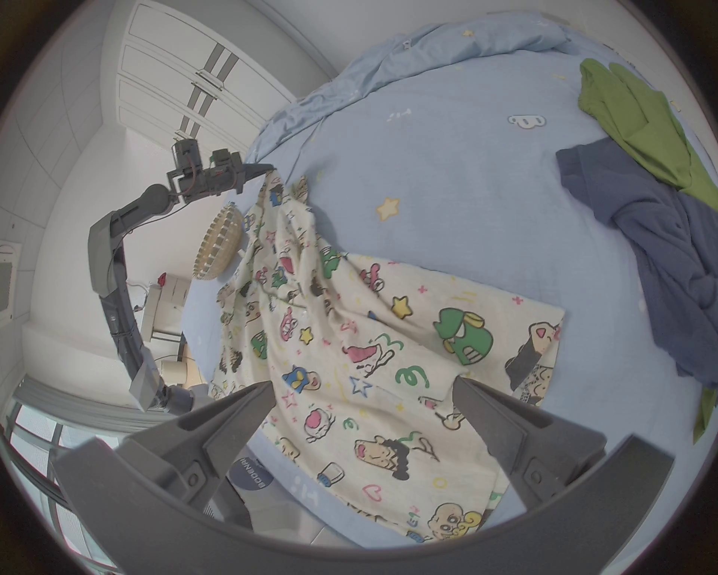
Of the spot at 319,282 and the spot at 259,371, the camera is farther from the spot at 259,371.
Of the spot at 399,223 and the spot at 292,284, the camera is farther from the spot at 292,284.
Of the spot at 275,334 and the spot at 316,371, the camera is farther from the spot at 275,334.
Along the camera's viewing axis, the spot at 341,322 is 20.9cm out.
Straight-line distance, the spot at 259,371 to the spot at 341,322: 19.2cm.
